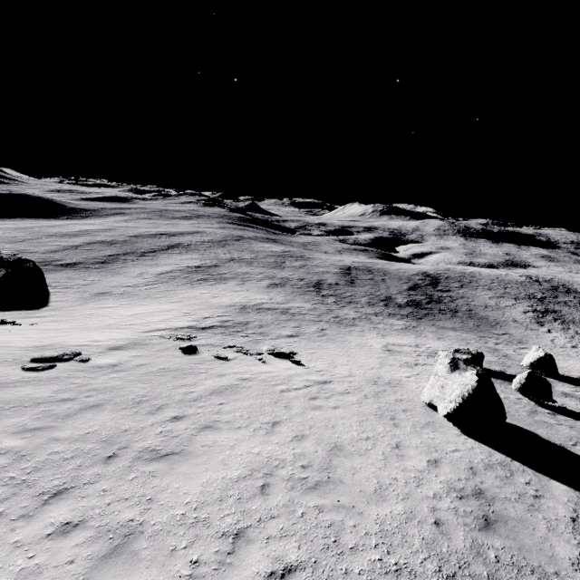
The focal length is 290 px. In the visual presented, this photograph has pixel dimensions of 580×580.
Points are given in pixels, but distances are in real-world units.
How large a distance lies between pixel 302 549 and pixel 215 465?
301 centimetres

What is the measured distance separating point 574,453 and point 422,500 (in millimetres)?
7594

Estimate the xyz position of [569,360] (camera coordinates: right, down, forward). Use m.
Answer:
(30.59, 7.69, 31.73)

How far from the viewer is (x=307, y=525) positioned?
6.28 meters

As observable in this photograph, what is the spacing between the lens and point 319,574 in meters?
5.34

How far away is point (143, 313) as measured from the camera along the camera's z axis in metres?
28.0

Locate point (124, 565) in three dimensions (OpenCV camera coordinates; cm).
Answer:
(-290, 483, 509)

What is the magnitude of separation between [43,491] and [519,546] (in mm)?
10610

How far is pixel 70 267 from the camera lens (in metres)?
52.2

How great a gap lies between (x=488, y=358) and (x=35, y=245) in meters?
86.4

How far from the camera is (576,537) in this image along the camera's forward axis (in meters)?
6.88

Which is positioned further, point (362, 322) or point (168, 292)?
point (168, 292)

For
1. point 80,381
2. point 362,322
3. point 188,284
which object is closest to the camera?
point 80,381

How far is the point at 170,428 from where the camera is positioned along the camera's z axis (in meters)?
9.16

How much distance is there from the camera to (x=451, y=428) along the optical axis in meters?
11.1

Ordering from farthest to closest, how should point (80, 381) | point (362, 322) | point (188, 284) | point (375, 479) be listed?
point (188, 284)
point (362, 322)
point (80, 381)
point (375, 479)

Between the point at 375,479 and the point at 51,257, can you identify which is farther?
the point at 51,257

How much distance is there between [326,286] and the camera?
49.6 meters

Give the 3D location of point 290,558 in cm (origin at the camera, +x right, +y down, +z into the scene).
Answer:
(1, 514, 554)

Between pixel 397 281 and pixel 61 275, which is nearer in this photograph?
pixel 61 275

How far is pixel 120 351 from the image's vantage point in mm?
16344

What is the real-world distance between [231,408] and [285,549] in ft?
18.1

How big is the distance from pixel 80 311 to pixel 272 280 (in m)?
27.7
